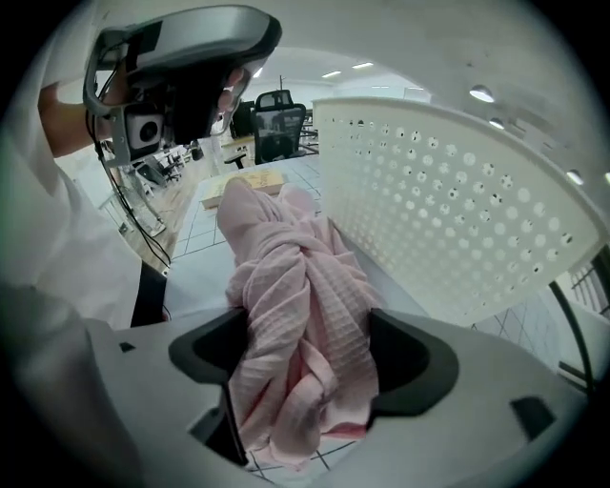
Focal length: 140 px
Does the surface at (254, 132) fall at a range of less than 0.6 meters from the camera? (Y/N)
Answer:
N
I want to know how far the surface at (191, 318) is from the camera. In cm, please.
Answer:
approx. 15.2 centimeters
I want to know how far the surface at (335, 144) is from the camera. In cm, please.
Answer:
approx. 17.3 centimeters
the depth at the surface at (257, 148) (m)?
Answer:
approx. 1.159 meters
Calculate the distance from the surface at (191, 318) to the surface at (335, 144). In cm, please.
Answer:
approx. 31.5 centimeters
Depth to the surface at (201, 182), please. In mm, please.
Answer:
approx. 505 millimeters
